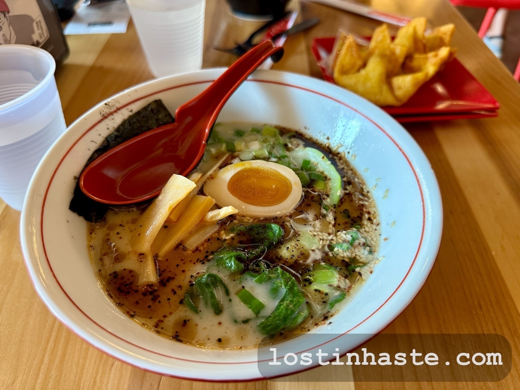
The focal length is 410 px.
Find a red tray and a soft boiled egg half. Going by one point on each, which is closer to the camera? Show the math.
Red tray: at (434, 93), depth ≈ 29.5 cm
Soft boiled egg half: at (256, 188), depth ≈ 24.8 cm
Compare the depths: 24.8 < 29.5
Answer: soft boiled egg half
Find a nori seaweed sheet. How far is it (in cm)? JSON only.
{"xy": [113, 140], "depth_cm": 23.1}
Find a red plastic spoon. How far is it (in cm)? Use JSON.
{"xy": [167, 141], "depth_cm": 24.8}
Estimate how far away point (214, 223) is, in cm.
22.8
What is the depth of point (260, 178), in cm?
25.1
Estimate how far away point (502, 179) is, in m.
0.25
